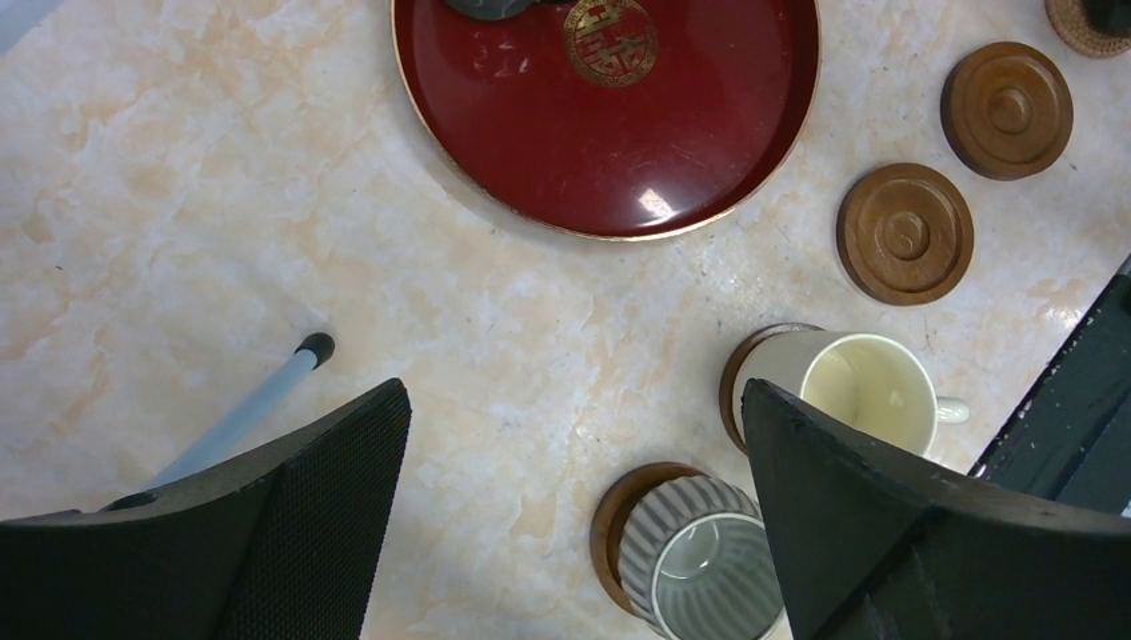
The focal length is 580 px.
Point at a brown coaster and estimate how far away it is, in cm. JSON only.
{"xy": [1007, 99], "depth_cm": 45.8}
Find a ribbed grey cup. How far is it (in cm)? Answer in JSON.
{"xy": [720, 606], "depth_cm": 37.3}
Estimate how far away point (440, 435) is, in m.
0.394
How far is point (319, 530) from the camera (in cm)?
9.5
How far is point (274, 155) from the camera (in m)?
0.385
